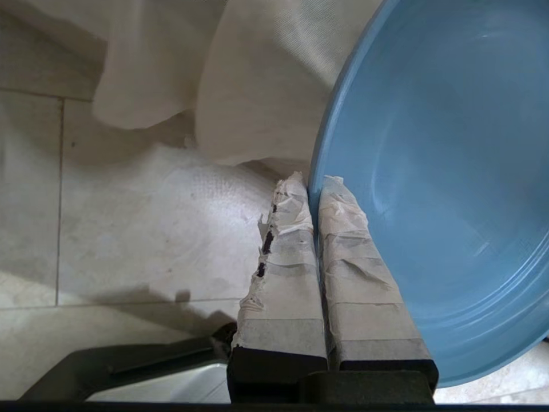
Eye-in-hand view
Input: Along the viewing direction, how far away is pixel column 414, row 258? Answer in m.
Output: 0.172 m.
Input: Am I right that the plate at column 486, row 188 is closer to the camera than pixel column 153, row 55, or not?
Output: Yep.
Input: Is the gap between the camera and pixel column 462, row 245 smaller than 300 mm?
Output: Yep.
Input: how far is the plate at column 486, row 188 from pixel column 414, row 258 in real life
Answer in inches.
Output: 2.0 in.
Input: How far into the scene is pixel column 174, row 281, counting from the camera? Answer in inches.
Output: 26.0 in.
